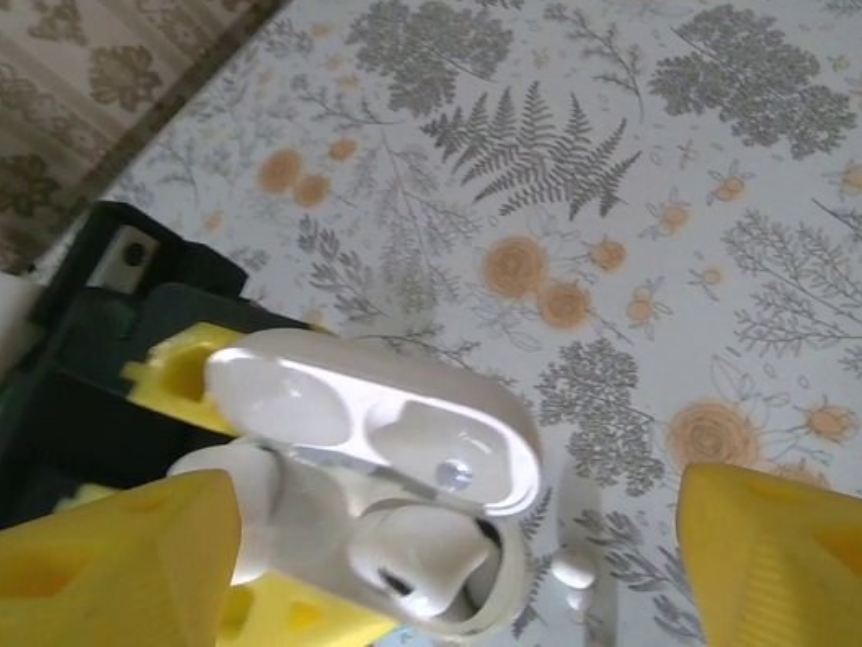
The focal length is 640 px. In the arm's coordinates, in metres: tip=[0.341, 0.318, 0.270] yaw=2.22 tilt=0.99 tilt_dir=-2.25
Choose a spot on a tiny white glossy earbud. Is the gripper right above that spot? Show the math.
Tiny white glossy earbud: pixel (573, 569)
Where the gripper would land: (477, 505)
Error right in the image ≈ -0.028 m (as if seen from straight overhead; perspective puts the point's pixel right of the landing spot)
Error up in the image ≈ 0.000 m
Image right, in the arm's axes = (cos(yaw), sin(yaw)) = (cos(2.22), sin(2.22)) = (-0.605, 0.797)
Image up, in the arm's axes = (-sin(yaw), cos(yaw)) = (-0.797, -0.605)
Move = error right × image right + error up × image up = -0.028 × (-0.605, 0.797) + 0.000 × (-0.797, -0.605) = (0.017, -0.022) m
Goal = tip + move = (0.341, 0.318) + (0.017, -0.022) = (0.358, 0.296) m
Distance to move = √(0.017² + (-0.022)²) = 0.028 m
Lined up (within 0.02 m)? 0.028 ≥ 0.02, so no
